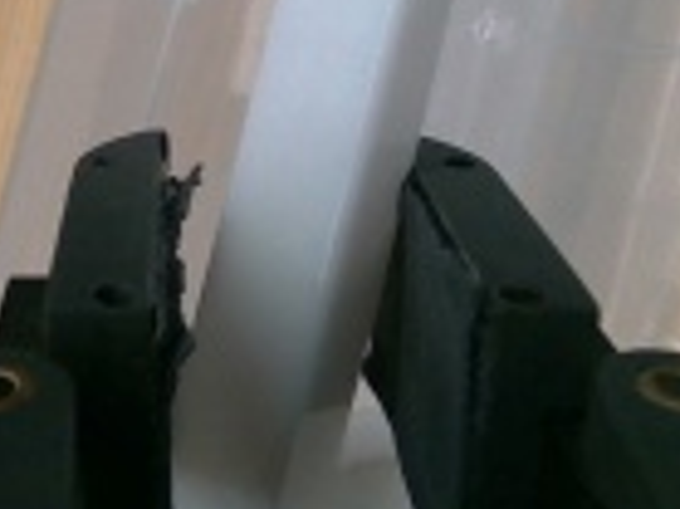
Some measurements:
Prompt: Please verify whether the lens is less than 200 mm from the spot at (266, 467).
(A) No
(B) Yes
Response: B

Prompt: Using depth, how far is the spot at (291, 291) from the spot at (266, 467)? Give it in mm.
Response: 16 mm

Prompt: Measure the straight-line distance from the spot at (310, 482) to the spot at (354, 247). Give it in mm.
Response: 22 mm

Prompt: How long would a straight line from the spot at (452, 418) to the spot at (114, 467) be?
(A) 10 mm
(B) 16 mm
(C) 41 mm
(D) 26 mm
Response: D

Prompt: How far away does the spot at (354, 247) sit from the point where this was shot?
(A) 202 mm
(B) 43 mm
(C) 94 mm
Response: C

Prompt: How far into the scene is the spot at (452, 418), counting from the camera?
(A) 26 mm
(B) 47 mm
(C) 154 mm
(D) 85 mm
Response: D

